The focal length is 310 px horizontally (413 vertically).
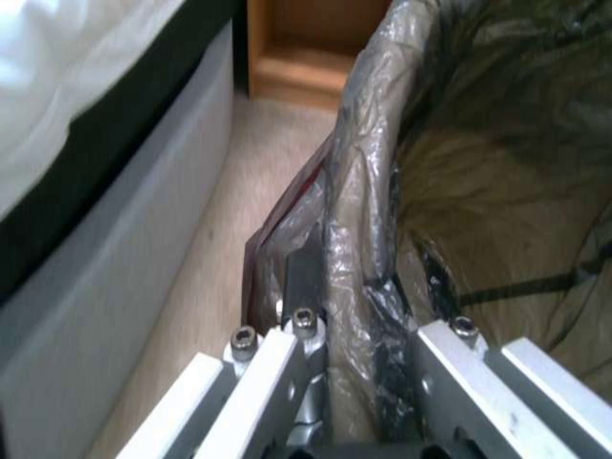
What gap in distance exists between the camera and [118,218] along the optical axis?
34.1 centimetres

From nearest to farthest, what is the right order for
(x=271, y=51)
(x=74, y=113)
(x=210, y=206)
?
(x=74, y=113), (x=210, y=206), (x=271, y=51)

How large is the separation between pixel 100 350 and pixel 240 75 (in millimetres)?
749

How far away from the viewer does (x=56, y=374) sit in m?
0.276

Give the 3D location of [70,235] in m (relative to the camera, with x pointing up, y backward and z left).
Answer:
(-0.002, -0.302, 0.230)

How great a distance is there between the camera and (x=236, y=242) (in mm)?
596

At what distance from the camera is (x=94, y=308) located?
12.29 inches

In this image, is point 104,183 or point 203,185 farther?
point 203,185

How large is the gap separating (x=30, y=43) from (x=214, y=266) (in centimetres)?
39.7

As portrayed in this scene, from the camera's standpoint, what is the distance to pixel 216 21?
0.564 metres

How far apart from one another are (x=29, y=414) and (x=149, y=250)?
0.176m

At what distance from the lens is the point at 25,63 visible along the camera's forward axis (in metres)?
0.184

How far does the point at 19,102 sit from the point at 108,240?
0.158 meters

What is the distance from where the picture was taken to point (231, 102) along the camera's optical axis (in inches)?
26.94

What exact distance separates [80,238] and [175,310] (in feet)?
0.697

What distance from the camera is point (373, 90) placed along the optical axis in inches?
5.06

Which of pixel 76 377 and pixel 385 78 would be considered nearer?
pixel 385 78

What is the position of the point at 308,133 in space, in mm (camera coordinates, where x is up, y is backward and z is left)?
(200, -844, -8)

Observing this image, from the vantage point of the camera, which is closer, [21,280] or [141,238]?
[21,280]

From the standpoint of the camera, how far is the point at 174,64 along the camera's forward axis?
43.2cm

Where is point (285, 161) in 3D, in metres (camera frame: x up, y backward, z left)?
(0.129, -0.762, 0.048)

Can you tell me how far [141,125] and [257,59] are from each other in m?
0.585

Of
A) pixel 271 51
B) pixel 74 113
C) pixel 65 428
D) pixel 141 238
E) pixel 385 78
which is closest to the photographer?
pixel 385 78
